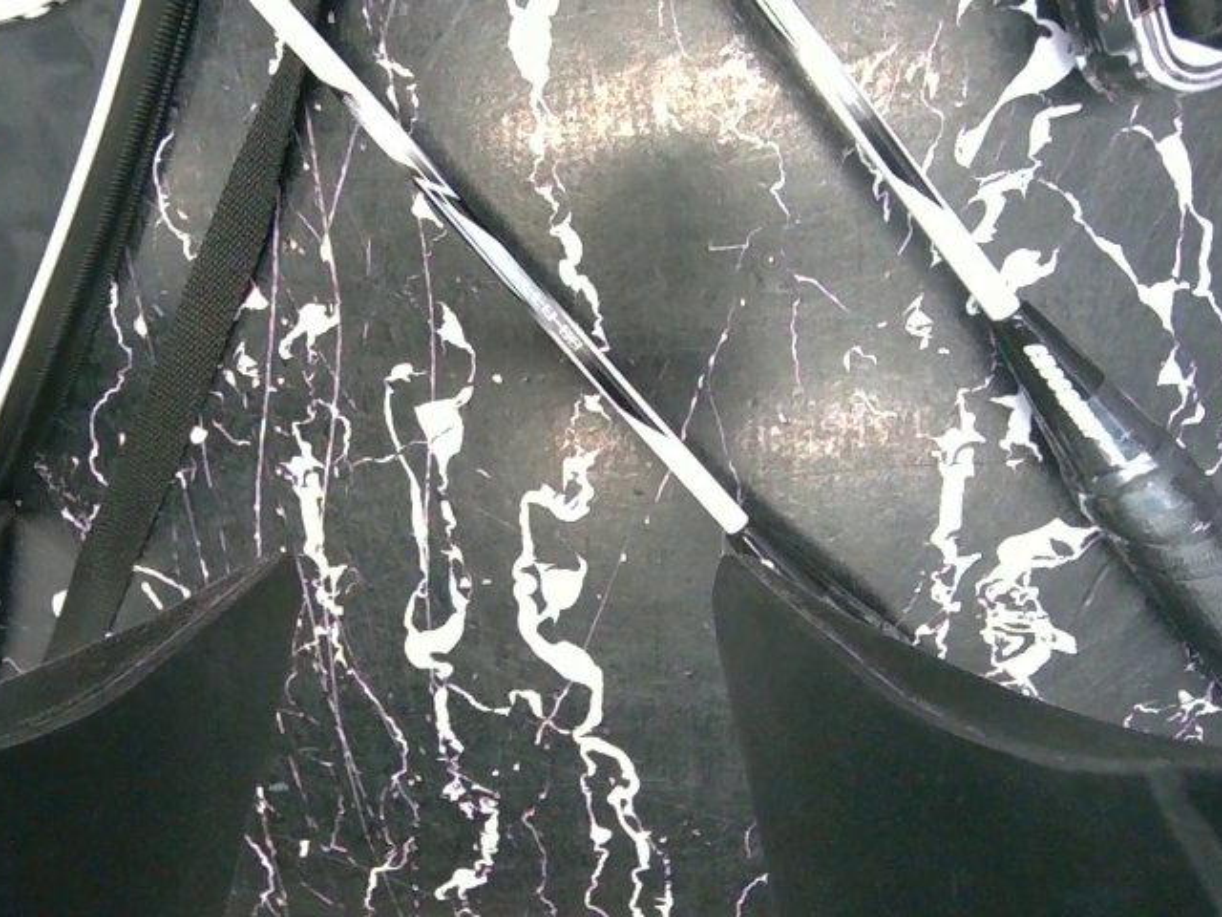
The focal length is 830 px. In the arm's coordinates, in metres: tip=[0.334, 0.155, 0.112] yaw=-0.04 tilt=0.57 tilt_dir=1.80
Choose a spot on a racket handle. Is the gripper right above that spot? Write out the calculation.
Racket handle: pixel (1156, 518)
Spot straight below the gripper: (565, 432)
Offset right in the image: about 0.147 m
Offset up in the image: about -0.008 m
Image right, in the arm's axes = (cos(yaw), sin(yaw)) = (cos(-0.04), sin(-0.04)) = (0.999, -0.040)
Image up, in the arm's axes = (-sin(yaw), cos(yaw)) = (0.040, 0.999)
Move = offset right * image right + offset up * image up = 0.147 * (0.999, -0.040) + (-0.008) * (0.040, 0.999) = (0.147, -0.014) m
Goal = tip + move = (0.334, 0.155) + (0.147, -0.014) = (0.481, 0.141) m
Length of the move = sqrt(0.147^2 + (-0.014)^2) = 0.148 m
Lined up (within 0.02 m)? 0.148 >= 0.02, so no
